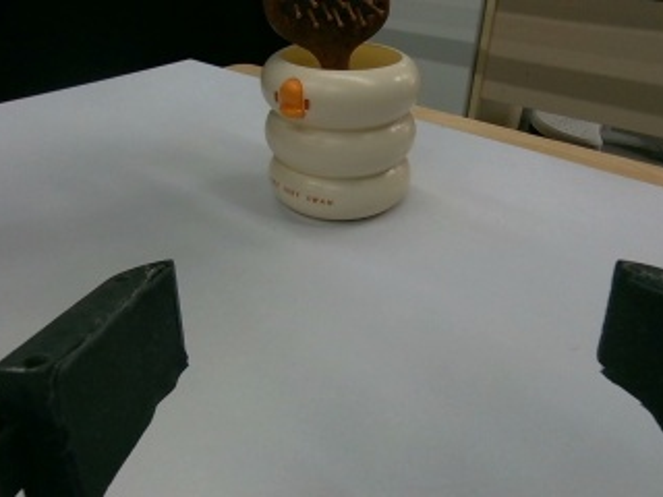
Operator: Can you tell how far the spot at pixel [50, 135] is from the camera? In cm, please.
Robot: 43.0 cm
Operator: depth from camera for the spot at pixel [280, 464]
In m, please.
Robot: 0.172 m
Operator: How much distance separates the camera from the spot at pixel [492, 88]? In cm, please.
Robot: 144.4 cm
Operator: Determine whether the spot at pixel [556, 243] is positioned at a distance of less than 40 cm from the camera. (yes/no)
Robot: Yes
